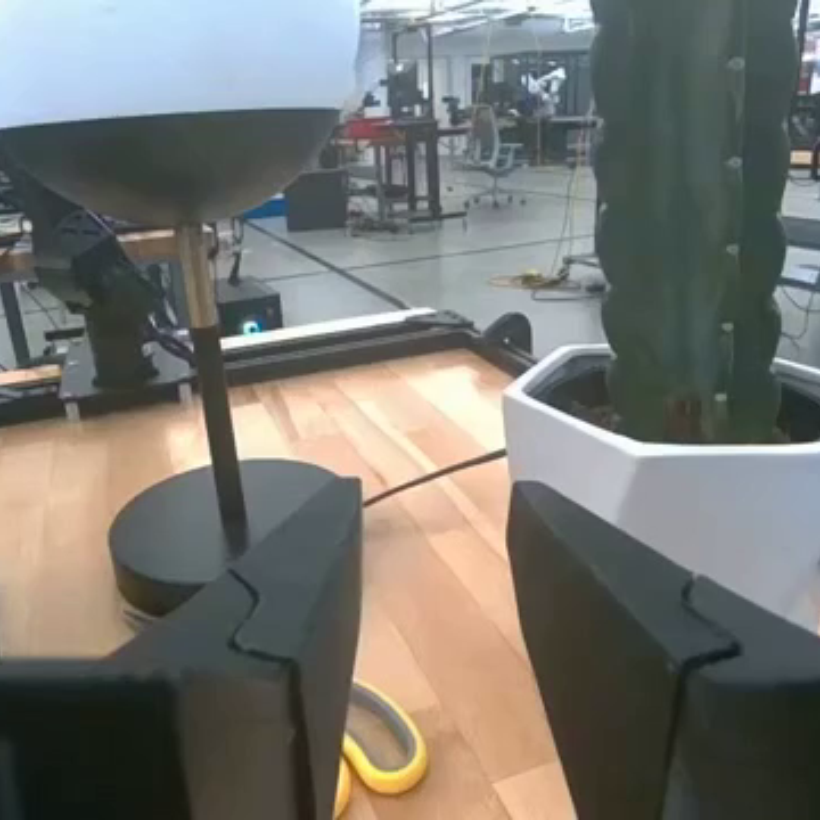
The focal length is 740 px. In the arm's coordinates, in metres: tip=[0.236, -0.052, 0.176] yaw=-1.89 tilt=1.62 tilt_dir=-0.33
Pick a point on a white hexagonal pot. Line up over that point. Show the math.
White hexagonal pot: pixel (695, 456)
Going straight down, the gripper lands: below the picture
Error right in the picture: about 0.095 m
Error up in the picture: about 0.128 m
Picture right, in the arm's axes = (cos(yaw), sin(yaw)) = (cos(-1.89), sin(-1.89)) = (-0.314, -0.949)
Picture up, in the arm's axes = (-sin(yaw), cos(yaw)) = (0.949, -0.314)
Move = error right * picture right + error up * picture up = 0.095 * (-0.314, -0.949) + 0.128 * (0.949, -0.314) = (0.092, -0.130) m
New position = tip + move = (0.236, -0.052) + (0.092, -0.130) = (0.328, -0.182) m
Length of the move = sqrt(0.092^2 + (-0.130)^2) = 0.159 m
Lined up before the move (within 0.02 m)? 0.159 >= 0.02, so no
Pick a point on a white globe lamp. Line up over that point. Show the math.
White globe lamp: pixel (217, 529)
Going straight down, the gripper lands: below the picture
Error right in the picture: about -0.114 m
Error up in the picture: about 0.303 m
Picture right, in the arm's axes = (cos(yaw), sin(yaw)) = (cos(-1.89), sin(-1.89)) = (-0.314, -0.949)
Picture up, in the arm's axes = (-sin(yaw), cos(yaw)) = (0.949, -0.314)
Move = error right * picture right + error up * picture up = -0.114 * (-0.314, -0.949) + 0.303 * (0.949, -0.314) = (0.323, 0.013) m
New position = tip + move = (0.236, -0.052) + (0.323, 0.013) = (0.559, -0.039) m
Length of the move = sqrt(0.323^2 + 0.013^2) = 0.323 m
Lined up before the move (within 0.02 m)? 0.323 >= 0.02, so no
